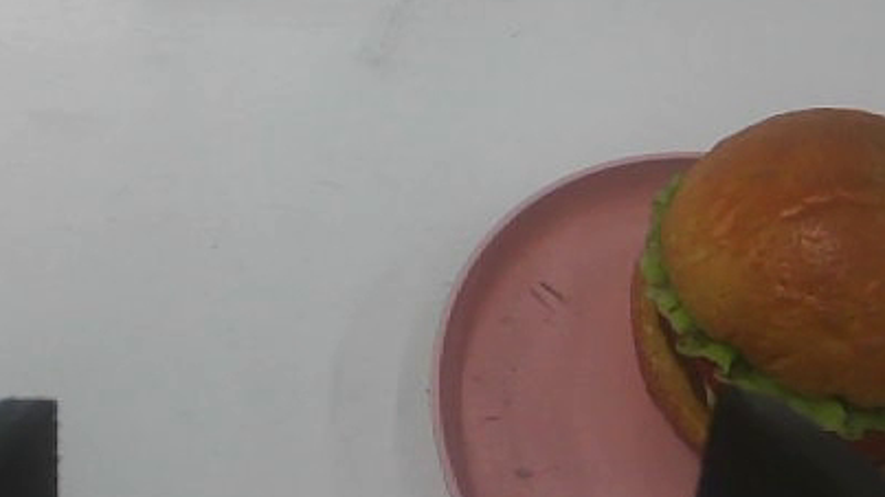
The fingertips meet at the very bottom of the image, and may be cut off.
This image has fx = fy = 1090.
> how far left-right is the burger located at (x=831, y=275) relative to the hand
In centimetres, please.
Right 12.6 centimetres
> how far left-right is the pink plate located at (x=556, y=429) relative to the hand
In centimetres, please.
Right 6.5 centimetres
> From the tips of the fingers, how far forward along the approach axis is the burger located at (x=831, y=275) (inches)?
6.6 inches
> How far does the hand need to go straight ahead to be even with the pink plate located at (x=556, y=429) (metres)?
0.221 metres
